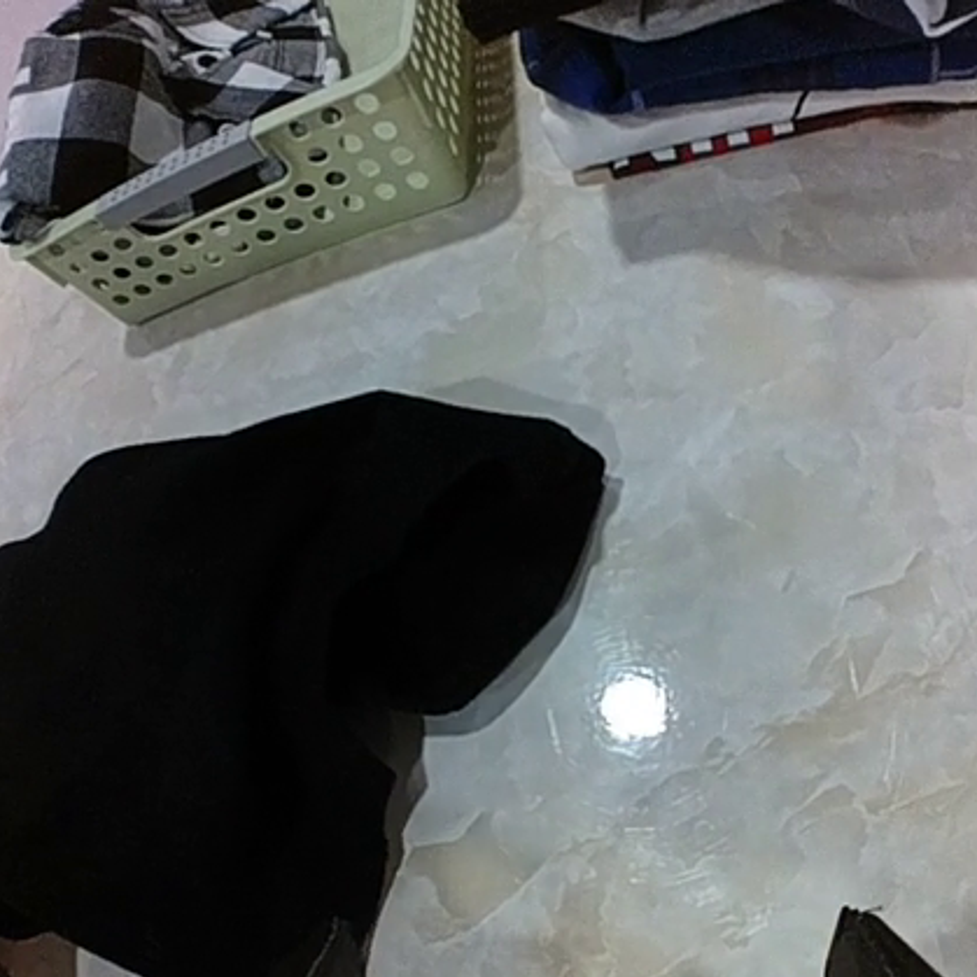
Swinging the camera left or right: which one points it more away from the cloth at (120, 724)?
right
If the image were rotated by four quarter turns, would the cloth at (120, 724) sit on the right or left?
left
